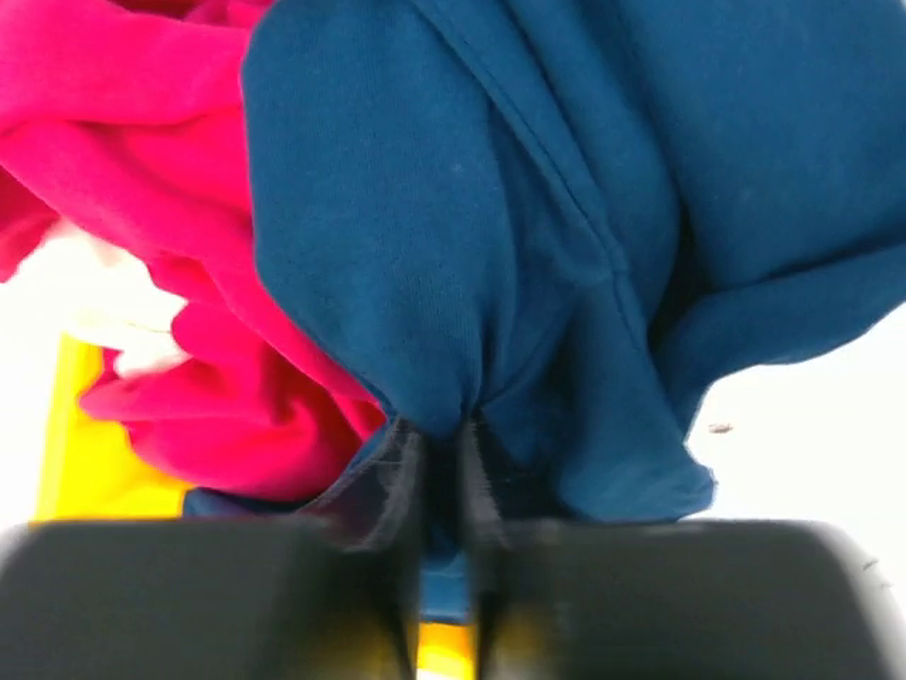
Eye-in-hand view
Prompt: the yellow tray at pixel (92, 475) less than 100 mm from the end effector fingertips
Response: no

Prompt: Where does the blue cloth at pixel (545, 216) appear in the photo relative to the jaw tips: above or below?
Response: above

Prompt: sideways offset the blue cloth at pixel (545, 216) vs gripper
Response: right by 22 mm

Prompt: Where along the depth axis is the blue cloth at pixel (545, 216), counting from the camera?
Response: 116 mm

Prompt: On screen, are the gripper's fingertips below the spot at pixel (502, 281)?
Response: yes

